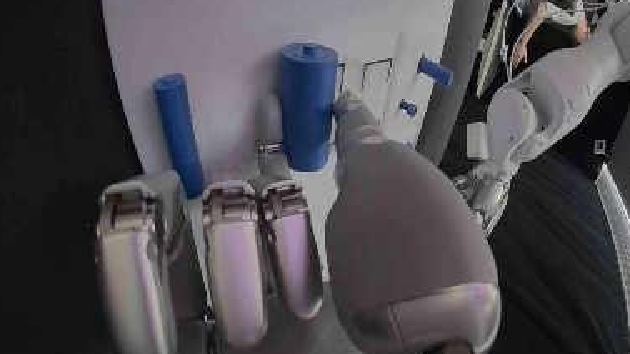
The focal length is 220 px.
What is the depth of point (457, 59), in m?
0.421
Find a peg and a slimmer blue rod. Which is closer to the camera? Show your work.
Peg: at (307, 106), depth ≈ 12.0 cm
Slimmer blue rod: at (179, 132), depth ≈ 8.5 cm
Depths: 8.5 < 12.0
Closer to the camera: slimmer blue rod
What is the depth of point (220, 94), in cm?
11.0
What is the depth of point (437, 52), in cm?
30.3
